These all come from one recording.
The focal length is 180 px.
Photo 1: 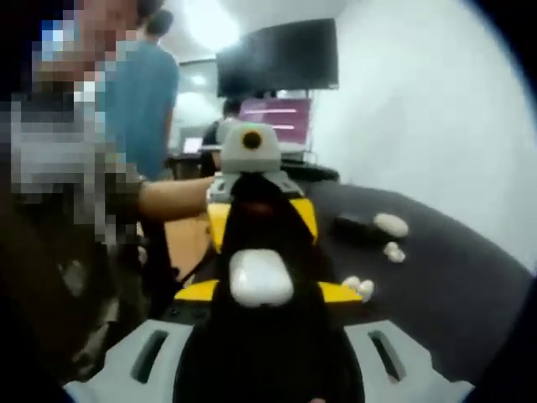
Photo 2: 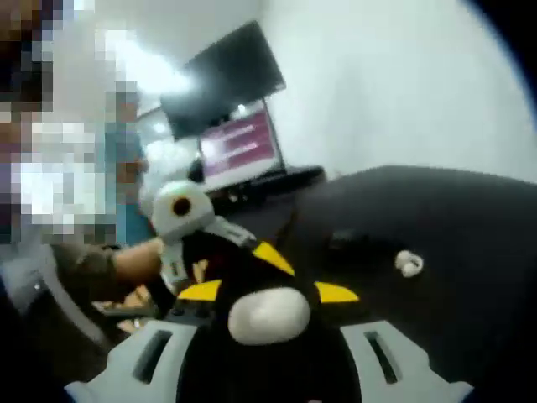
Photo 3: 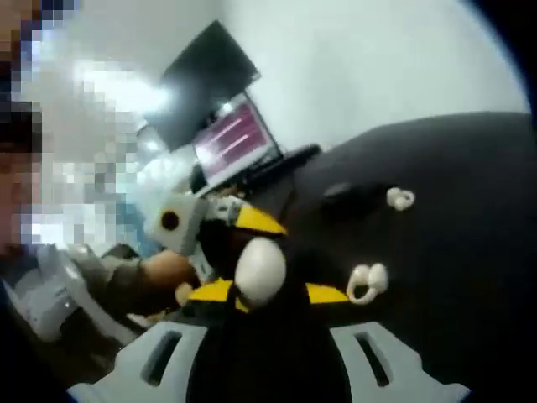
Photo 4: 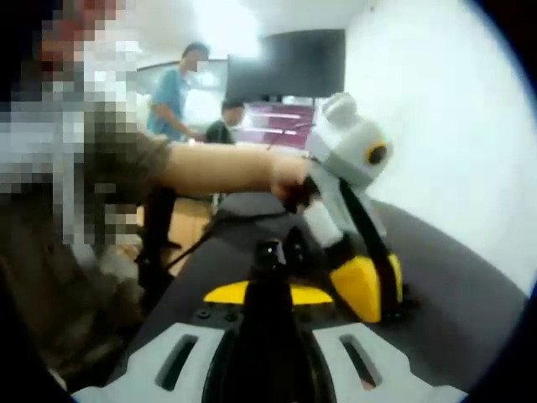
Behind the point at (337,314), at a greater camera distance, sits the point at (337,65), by 43.5 cm.
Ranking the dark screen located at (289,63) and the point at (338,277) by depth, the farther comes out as the dark screen located at (289,63).
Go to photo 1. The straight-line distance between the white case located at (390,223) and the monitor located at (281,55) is 78.3 cm.
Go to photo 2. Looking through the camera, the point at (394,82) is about 42.7 cm away.
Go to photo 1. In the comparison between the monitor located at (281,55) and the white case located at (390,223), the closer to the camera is the white case.
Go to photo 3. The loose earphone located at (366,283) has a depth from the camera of 9.0 cm.
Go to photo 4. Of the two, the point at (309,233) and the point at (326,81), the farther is the point at (326,81).
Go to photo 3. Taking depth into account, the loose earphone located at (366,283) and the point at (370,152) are 36.4 cm apart.
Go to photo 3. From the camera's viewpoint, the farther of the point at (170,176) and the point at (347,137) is the point at (170,176).
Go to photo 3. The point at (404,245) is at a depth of 10.2 cm.
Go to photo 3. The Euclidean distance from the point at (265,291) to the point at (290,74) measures 124.7 cm.
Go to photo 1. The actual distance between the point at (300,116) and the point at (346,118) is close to 70.9 cm.
